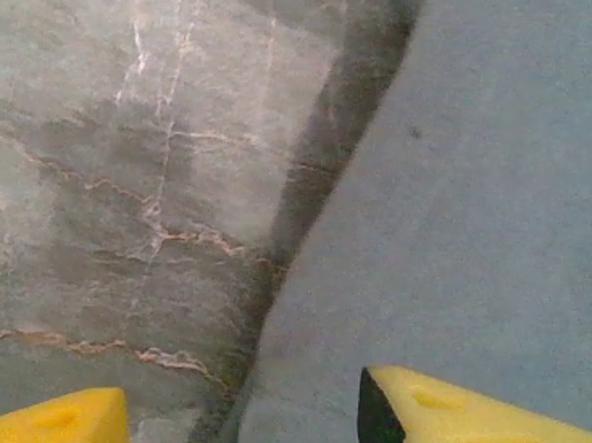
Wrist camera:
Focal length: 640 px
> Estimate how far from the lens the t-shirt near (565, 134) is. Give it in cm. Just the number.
15.7
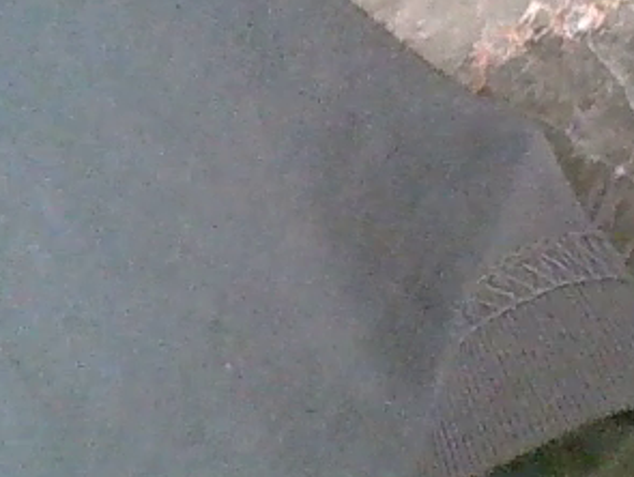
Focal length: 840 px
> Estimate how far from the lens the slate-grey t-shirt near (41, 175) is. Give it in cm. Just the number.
12.5
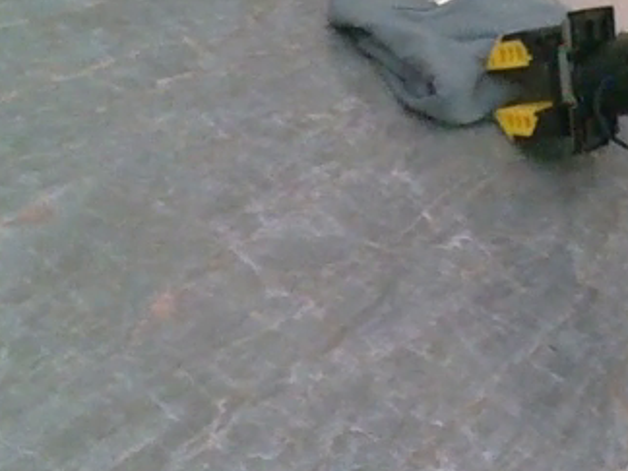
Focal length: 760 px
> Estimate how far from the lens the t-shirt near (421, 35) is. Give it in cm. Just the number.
64.9
